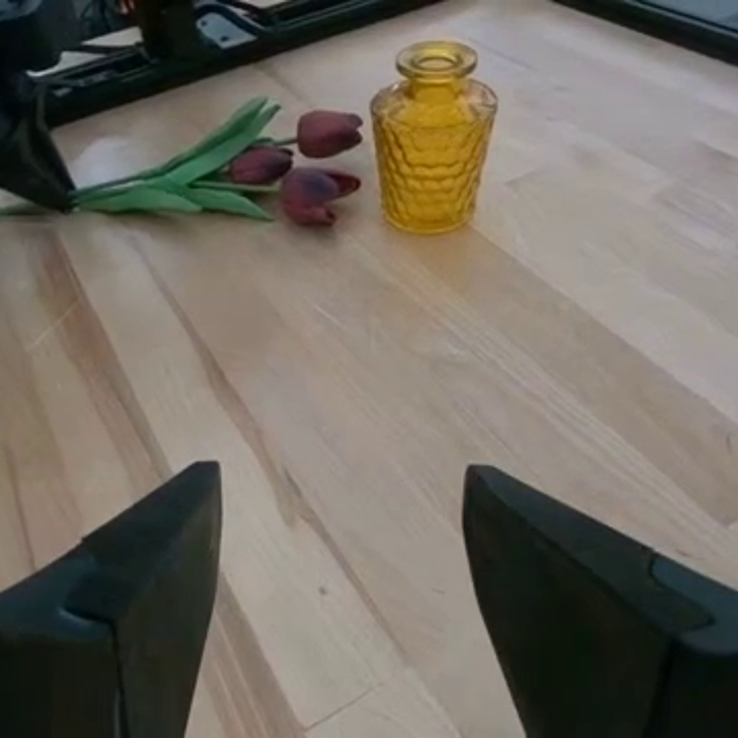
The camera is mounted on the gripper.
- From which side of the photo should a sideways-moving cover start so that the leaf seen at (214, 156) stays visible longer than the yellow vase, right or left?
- right
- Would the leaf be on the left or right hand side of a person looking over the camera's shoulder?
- left
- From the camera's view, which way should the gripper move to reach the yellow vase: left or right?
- right
